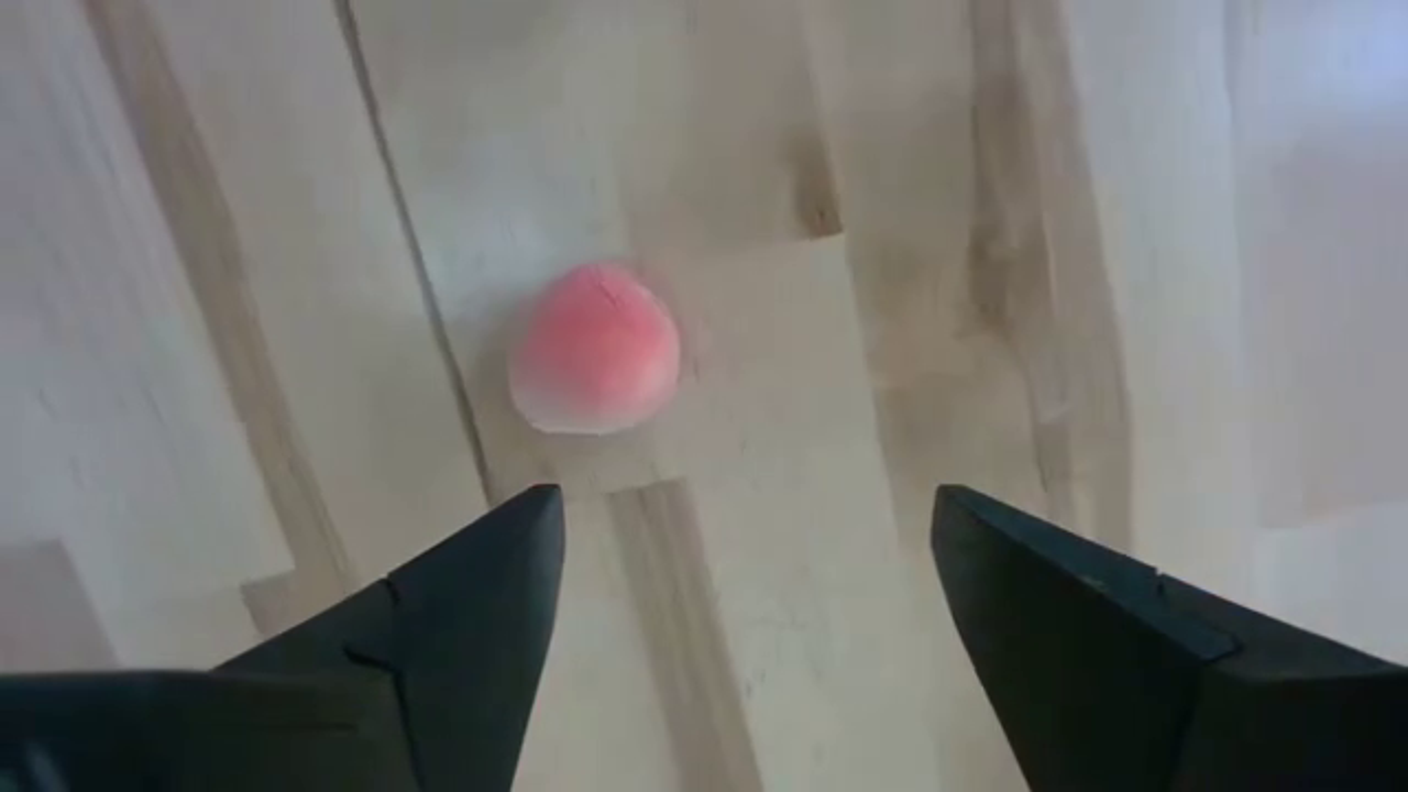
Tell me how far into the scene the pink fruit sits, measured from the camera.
approximately 14.4 centimetres
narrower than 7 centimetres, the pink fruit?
yes
